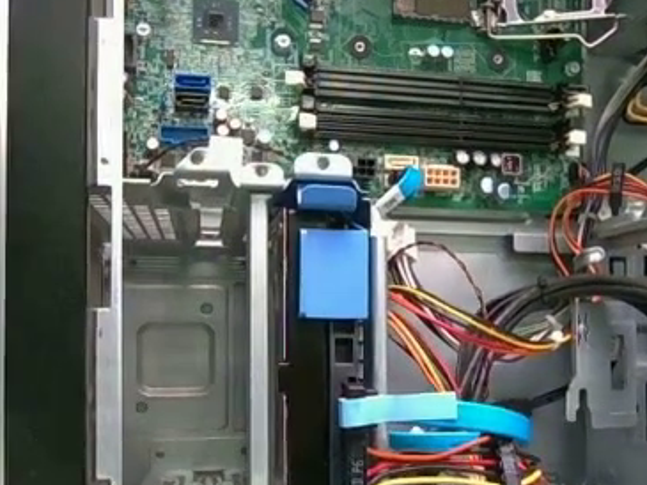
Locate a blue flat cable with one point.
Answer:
(428, 416)

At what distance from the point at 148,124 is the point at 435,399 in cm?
21.0

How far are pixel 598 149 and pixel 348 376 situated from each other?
0.762ft

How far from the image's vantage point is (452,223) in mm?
372

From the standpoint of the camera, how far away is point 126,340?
341 mm

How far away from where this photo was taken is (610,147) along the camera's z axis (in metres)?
0.39

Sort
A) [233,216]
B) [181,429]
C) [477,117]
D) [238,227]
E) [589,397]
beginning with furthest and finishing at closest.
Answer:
[477,117] > [181,429] > [589,397] > [238,227] > [233,216]

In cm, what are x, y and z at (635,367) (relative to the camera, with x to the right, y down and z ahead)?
(14.9, 6.0, 32.3)

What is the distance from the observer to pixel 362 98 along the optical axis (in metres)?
0.35

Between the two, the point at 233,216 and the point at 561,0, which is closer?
the point at 233,216

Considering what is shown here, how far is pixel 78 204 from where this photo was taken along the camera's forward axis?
0.18m

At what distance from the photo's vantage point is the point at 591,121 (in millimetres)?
387

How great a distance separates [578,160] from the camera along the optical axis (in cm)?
37.8

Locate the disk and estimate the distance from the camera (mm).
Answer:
(323,406), 205 mm

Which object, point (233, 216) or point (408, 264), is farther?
point (408, 264)

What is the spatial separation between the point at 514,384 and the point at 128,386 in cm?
20.0

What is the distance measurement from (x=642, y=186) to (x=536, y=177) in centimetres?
5.5

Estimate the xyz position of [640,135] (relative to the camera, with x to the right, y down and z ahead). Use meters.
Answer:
(0.181, -0.061, 0.395)

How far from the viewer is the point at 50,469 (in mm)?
171
